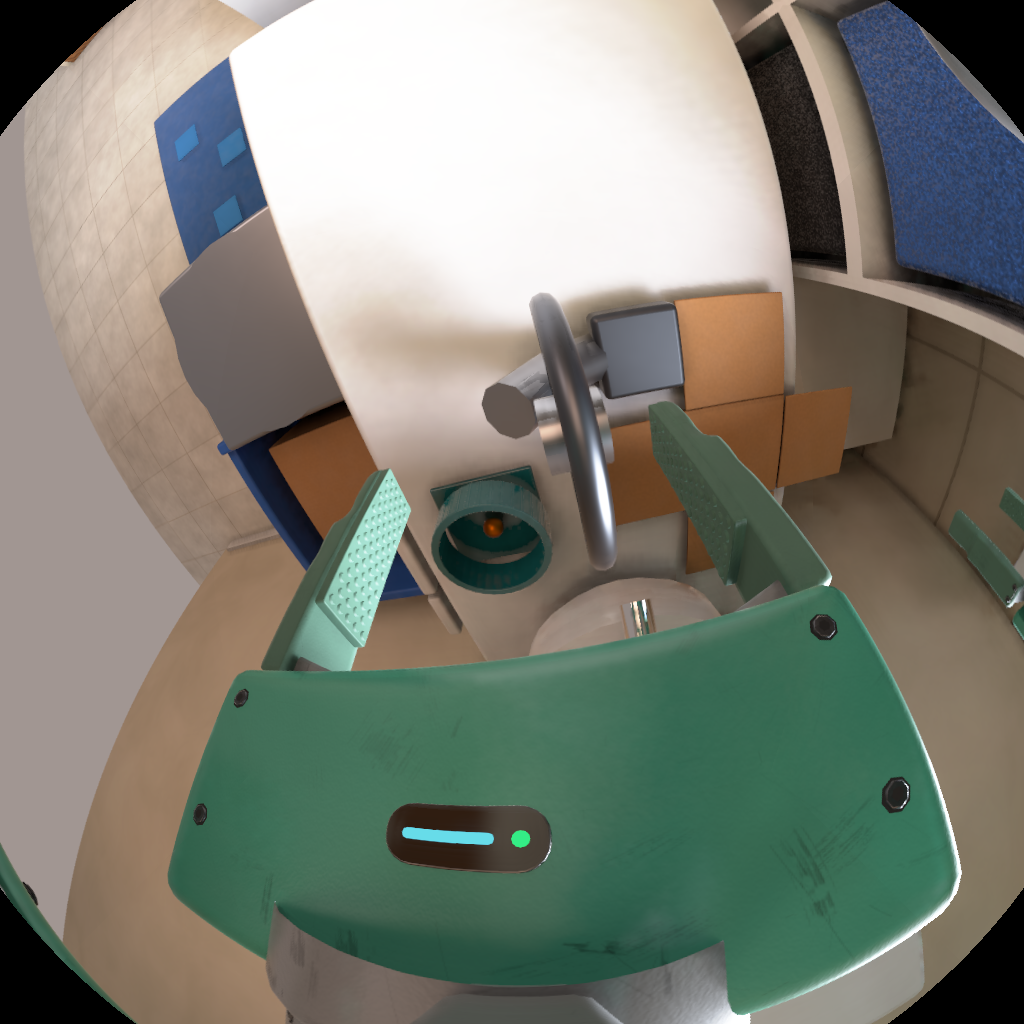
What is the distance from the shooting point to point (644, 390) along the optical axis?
1.317ft

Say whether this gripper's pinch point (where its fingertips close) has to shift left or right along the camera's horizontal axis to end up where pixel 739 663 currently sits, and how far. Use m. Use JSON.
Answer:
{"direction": "right", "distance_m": 0.024}

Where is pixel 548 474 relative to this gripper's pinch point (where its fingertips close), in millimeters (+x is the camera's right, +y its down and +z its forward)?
(46, -31, 370)

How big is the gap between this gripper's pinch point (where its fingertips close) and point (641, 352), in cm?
30.8

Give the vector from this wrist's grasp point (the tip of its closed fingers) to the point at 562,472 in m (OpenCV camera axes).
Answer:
(0.032, -0.007, 0.117)

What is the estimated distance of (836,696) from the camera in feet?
0.096

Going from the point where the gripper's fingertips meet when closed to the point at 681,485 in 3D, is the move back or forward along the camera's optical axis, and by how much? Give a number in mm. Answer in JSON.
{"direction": "back", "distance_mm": 35}

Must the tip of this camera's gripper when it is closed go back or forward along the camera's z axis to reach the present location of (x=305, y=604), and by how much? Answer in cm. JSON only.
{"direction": "back", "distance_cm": 5.5}

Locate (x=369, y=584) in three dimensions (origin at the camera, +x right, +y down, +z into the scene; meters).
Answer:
(-0.045, 0.023, 0.114)

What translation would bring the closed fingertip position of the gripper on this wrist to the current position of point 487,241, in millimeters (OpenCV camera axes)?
(-30, -271, 196)

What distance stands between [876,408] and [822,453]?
0.622 metres

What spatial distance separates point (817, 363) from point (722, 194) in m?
0.610

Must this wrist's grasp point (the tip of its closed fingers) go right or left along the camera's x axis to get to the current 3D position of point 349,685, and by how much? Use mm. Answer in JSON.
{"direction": "left", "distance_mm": 28}

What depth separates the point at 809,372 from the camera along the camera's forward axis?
0.673 meters

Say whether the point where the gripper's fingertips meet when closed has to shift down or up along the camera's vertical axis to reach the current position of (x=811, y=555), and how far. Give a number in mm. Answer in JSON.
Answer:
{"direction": "down", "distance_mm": 29}

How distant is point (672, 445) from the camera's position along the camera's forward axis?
11.1 centimetres

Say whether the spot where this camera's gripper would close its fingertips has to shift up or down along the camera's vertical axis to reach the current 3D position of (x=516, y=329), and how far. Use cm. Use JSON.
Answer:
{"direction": "up", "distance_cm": 18.7}

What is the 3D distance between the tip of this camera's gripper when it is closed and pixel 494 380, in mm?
325

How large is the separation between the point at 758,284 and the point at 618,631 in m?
0.492

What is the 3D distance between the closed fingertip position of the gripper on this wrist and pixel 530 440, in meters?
0.349
